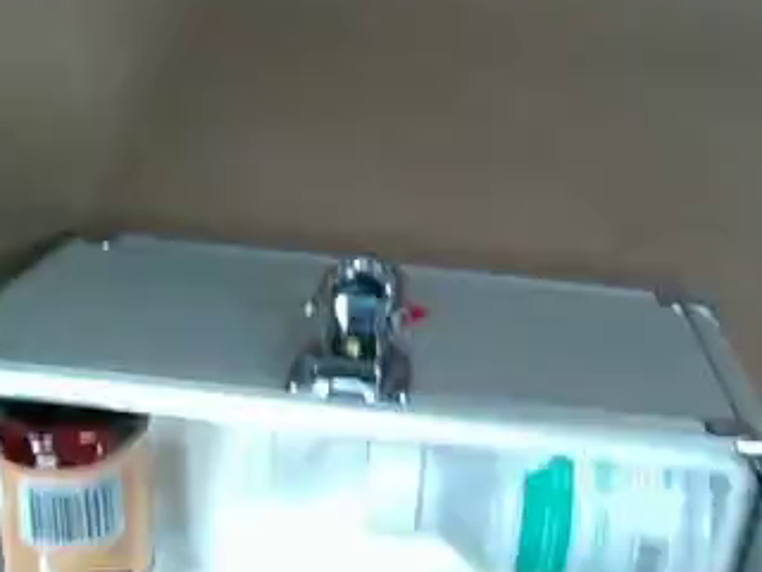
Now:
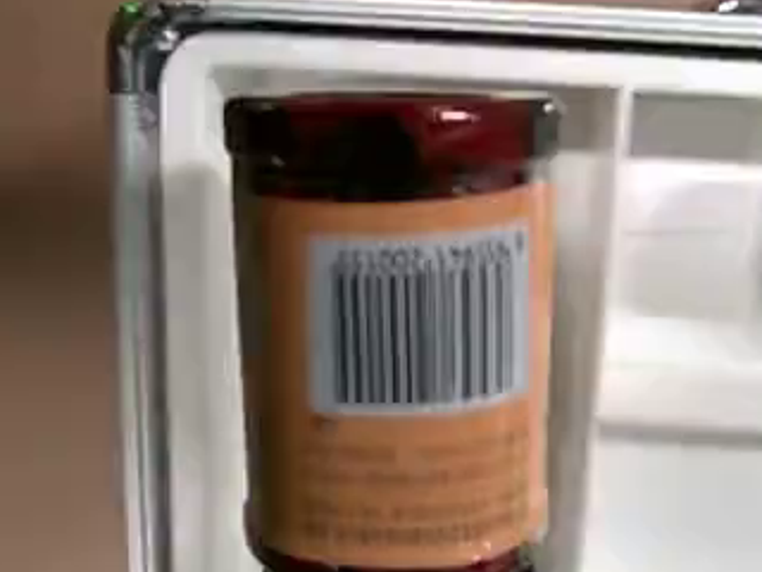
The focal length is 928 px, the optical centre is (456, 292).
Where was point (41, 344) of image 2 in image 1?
out of view
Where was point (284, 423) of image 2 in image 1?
moved
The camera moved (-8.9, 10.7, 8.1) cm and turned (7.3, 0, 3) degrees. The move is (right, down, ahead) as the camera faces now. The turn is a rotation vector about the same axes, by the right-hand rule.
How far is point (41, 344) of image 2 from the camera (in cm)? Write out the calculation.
Match in image 1: out of view, so can't triangulate
Estimated depth ≈ 30.6 cm
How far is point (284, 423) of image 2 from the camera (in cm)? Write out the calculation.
Match in image 1: it moved, so can't triangulate
Estimated depth ≈ 11.8 cm
